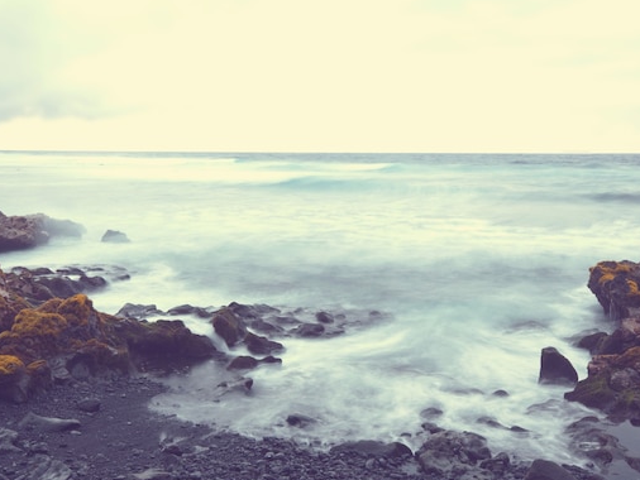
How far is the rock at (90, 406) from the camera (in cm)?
945.3
